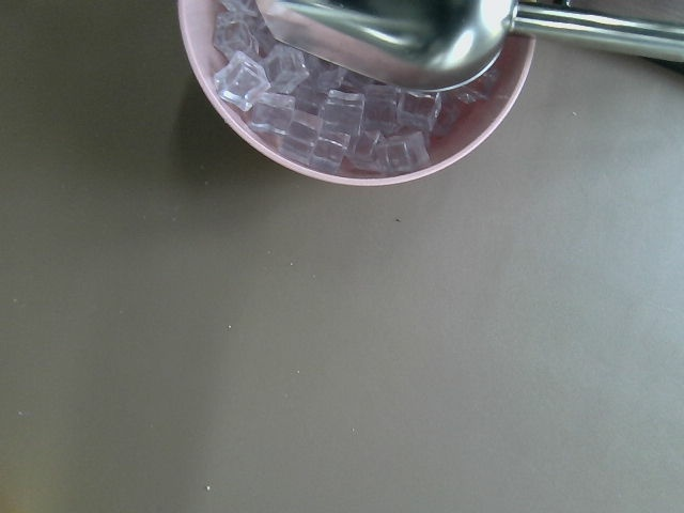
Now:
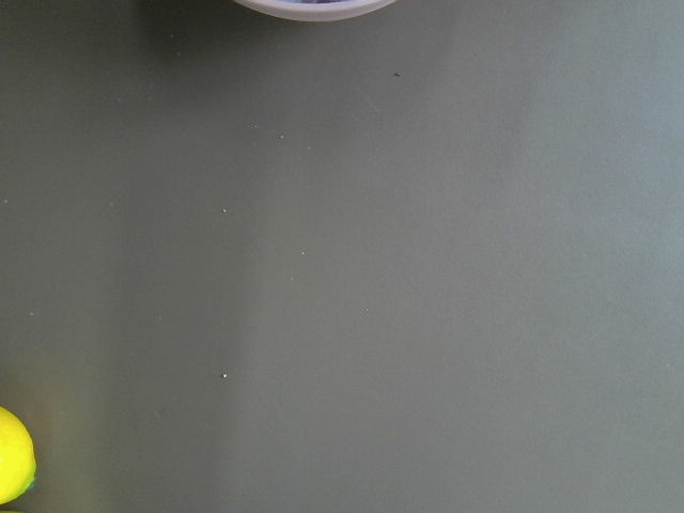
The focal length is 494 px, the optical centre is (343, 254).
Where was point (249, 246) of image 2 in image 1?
[249, 361]
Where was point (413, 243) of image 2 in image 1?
[401, 369]
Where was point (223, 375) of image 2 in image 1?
[207, 487]
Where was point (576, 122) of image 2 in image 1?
[546, 274]
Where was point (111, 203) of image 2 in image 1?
[122, 311]
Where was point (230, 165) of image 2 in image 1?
[241, 285]
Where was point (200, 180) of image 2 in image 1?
[211, 296]
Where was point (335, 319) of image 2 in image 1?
[323, 437]
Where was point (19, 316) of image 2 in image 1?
[8, 415]
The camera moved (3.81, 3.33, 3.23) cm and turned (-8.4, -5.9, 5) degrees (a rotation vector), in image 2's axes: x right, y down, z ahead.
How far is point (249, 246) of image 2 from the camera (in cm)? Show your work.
Same point in image 1: (249, 361)
Lens distortion: small
Corrected for the turn = (249, 361) rotated by (8.4, 5.9, -5) degrees = (309, 291)
Shift in x = 309 - 249 = 60 px
Pixels from centre = 309 - 343 = -34 px
Depth = (focal length × move right - pixels from centre × move ahead) / shift = (494 × 3.81 - (-34) × 3.23) / 60 = (1882.14 - (-109.82)) / 60 = 1991.96 / 60 = 33.2 cm
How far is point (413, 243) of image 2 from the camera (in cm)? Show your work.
Same point in image 1: (401, 369)
Lens distortion: small
Corrected for the turn = (401, 369) rotated by (8.4, 5.9, -5) degrees = (458, 288)
Shift in x = 458 - 413 = 45 px
Pixels from centre = 458 - 343 = 115 px
Depth = (focal length × move right - pixels from centre × move ahead) / shift = (494 × 3.81 - 115 × 3.23) / 45 = (1882.14 - 371.45) / 45 = 1510.69 / 45 = 33.6 cm
